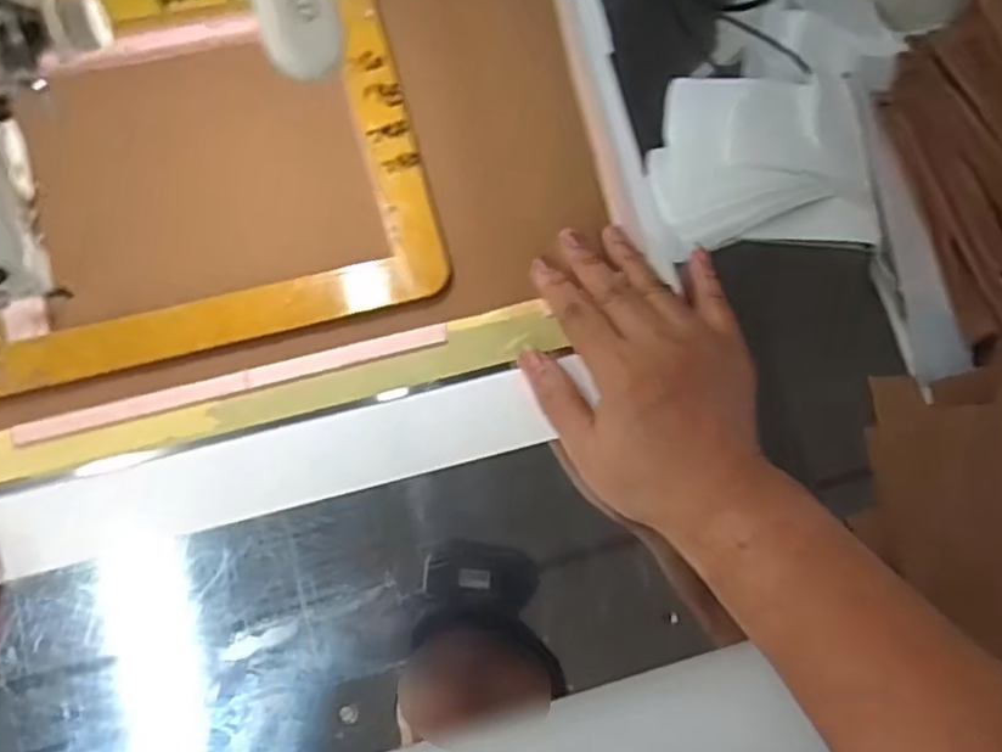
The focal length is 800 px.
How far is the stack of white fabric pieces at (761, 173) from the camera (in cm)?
43.5
